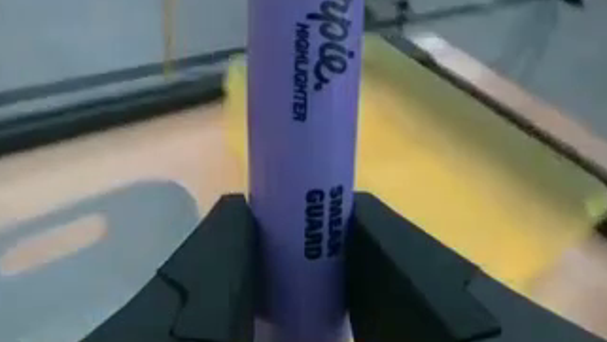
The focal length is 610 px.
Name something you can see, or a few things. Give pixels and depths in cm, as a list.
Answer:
- purple marker [301,10]: 8.2 cm

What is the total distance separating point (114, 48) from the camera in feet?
7.040

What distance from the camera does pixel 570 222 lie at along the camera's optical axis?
515 millimetres

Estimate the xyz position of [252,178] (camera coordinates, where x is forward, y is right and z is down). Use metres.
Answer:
(0.093, -0.008, 0.001)

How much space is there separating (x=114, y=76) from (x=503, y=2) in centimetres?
258.1

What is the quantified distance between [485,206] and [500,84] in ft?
0.816

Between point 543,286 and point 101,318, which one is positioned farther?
point 543,286

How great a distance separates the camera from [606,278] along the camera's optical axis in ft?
1.684

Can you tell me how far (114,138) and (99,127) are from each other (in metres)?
0.014

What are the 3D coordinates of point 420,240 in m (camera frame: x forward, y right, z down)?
(0.089, 0.016, 0.009)

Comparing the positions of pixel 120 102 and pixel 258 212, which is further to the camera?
pixel 120 102

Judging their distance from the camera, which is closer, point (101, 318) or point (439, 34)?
point (101, 318)

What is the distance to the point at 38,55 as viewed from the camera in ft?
6.467

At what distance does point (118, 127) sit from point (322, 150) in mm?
404

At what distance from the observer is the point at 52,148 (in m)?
0.423

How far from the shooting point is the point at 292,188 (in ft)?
0.294

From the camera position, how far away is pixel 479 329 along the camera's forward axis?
6.5cm

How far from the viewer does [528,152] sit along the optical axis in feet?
1.750
